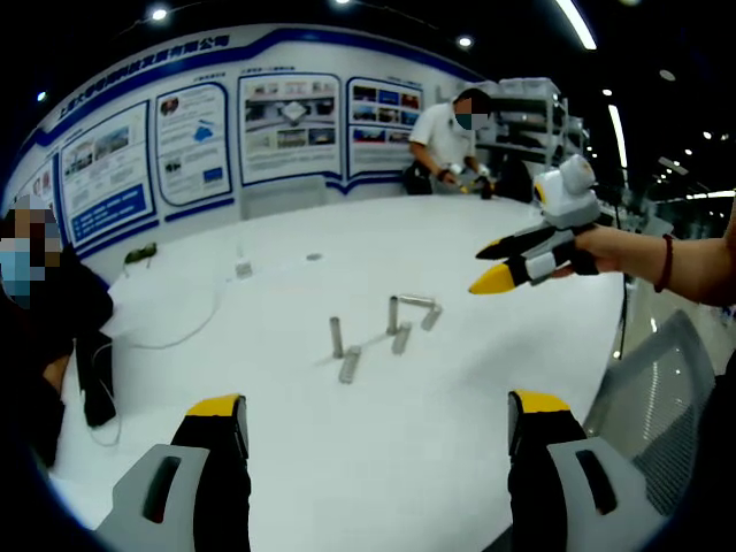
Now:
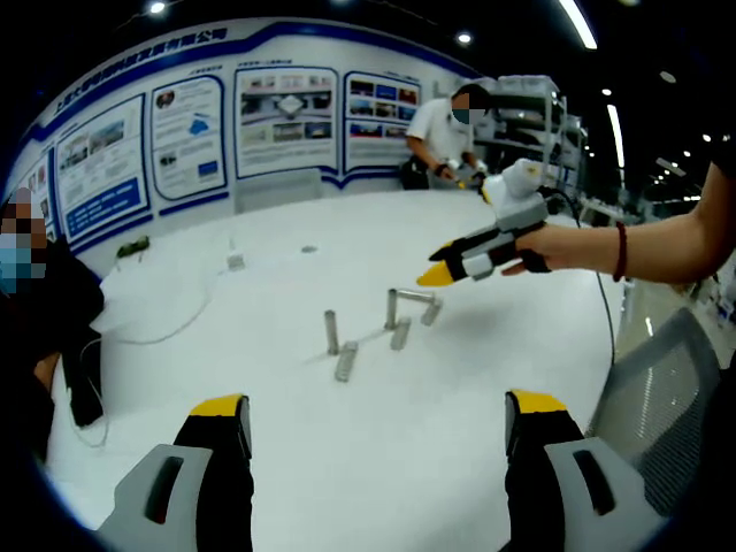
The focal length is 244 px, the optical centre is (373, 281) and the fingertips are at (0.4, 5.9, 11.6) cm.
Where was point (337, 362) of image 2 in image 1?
[341, 366]
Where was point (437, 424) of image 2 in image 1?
[436, 424]
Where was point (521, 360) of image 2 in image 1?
[520, 363]
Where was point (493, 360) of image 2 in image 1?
[492, 363]
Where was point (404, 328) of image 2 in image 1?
[405, 333]
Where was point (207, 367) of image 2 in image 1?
[216, 371]
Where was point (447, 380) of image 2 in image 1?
[448, 382]
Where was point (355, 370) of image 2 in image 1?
[359, 373]
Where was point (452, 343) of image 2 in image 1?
[452, 347]
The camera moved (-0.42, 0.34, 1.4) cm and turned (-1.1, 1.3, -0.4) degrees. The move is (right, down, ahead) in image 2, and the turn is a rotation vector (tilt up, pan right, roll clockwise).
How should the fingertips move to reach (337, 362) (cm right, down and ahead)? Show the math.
In image 1: (341, 366)
Lens distortion: small
Without the rotation = (341, 366) rotated by (1.1, -1.3, 0.4) degrees = (335, 361)
Parallax in x = 335 - 337 = -2 px, too small to triangulate
Depth ≈ 27.1 cm
Right of the camera ≈ -4.2 cm
Down from the camera ≈ 9.4 cm
Offset = (right, down, depth) - fingertips = (-4.2, 9.4, 27.1) - (0.4, 5.9, 11.6) = (-4.6, 3.5, 15.5) cm
Between the fingers? no
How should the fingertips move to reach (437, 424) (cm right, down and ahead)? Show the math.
In image 1: (436, 424)
Lens distortion: too large to triangulate
Depth ≈ 19.8 cm
Right of the camera ≈ 6.1 cm
Down from the camera ≈ 13.6 cm
Offset = (right, down, depth) - fingertips = (6.1, 13.6, 19.8) - (0.4, 5.9, 11.6) = (5.7, 7.7, 8.2) cm
Between the fingers? no
